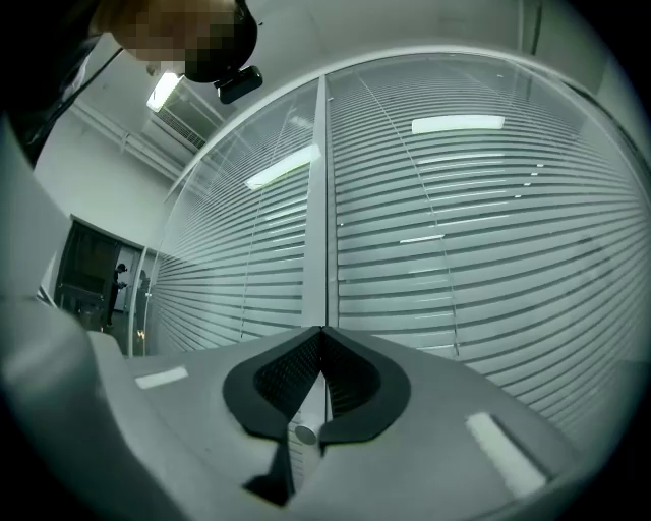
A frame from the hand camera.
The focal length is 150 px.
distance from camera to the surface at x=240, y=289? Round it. 31 cm
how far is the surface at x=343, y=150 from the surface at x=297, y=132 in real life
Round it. 24 cm
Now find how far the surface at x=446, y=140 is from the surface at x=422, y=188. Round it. 14 cm
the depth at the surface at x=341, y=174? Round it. 27 cm
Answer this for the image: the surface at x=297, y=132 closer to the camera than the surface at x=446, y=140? No
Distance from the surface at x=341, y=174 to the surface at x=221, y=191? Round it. 48 cm
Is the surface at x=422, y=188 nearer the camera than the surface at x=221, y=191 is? Yes
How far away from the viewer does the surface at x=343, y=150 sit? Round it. 29 cm
